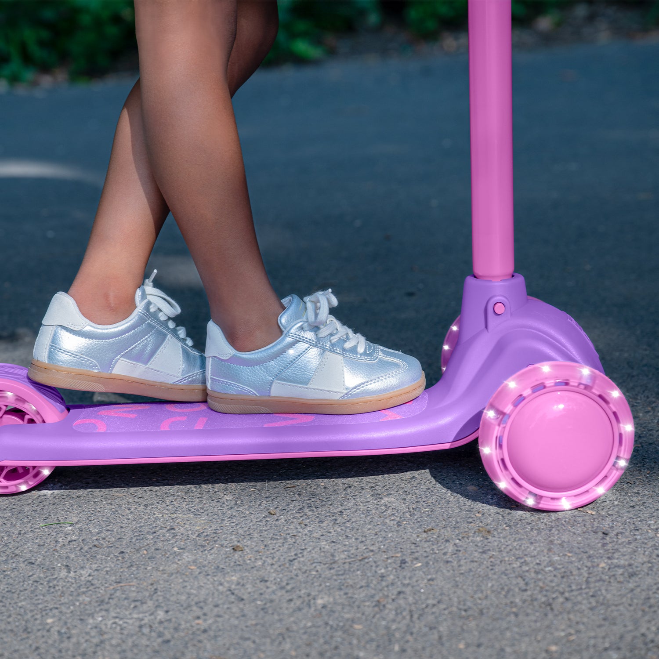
is the scooter wheel at pixel <556, 436> thinner than 20 centimeters across
True or false? true
Along whichever side is longest, how long is the gum rubber sole at pixel <312, 404>? Reply in plain English. Looks like 19.0 centimeters.
Estimate the camera's range to the gum rubber sole at pixel <312, 404>. Reply in plain English. About 112.4 centimeters.
